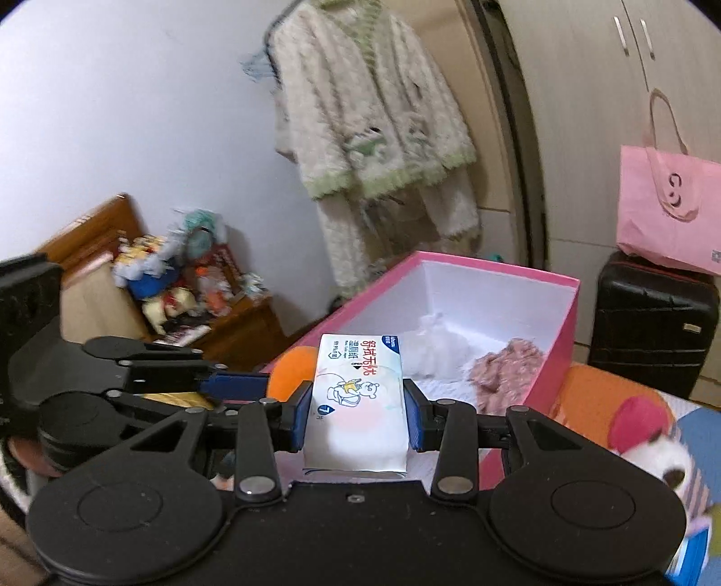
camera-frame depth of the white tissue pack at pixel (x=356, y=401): 136mm
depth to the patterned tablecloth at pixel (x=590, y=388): 287mm
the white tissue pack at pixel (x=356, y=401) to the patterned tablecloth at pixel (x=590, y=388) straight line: 295mm
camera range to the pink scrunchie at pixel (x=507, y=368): 293mm
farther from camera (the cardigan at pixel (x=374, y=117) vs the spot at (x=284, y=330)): the spot at (x=284, y=330)
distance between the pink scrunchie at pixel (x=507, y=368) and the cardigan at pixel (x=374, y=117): 778mm
